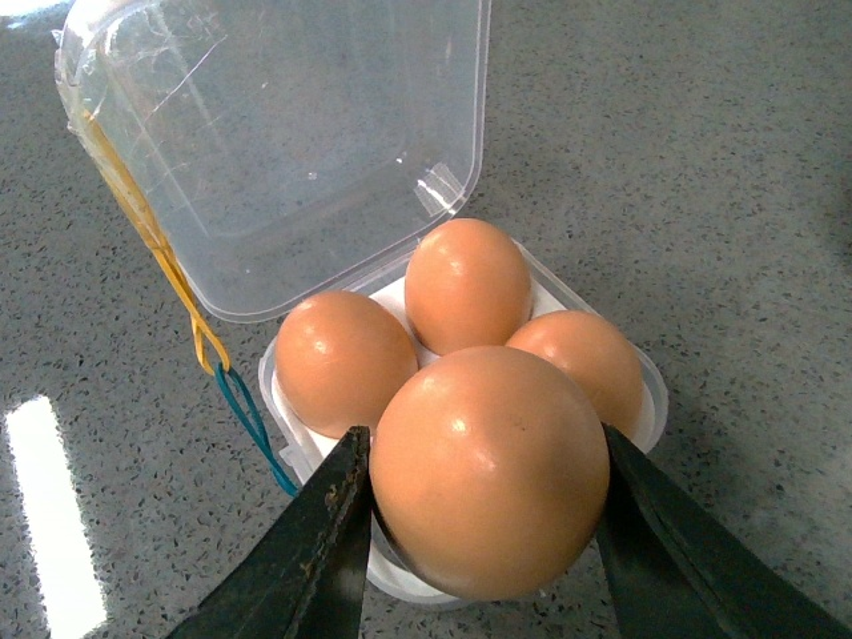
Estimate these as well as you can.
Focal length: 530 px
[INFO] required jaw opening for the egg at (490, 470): 3.9 cm
